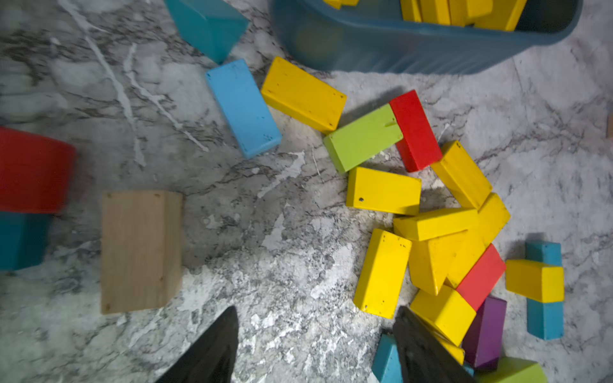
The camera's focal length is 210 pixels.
Along the tool axis, the lime-green block at 354,142 sits beyond the tool tip by 4 inches.
Along the tool axis, the yellow block at 382,277 sits beyond the tool tip by 2 inches.
Along the tool axis, the blue bin at 362,39 sits beyond the tool tip by 3 inches.
Along the tool axis, the red block at 418,146 sits beyond the tool tip by 4 inches.
The side of the gripper that the red block at 418,146 is on is the right.
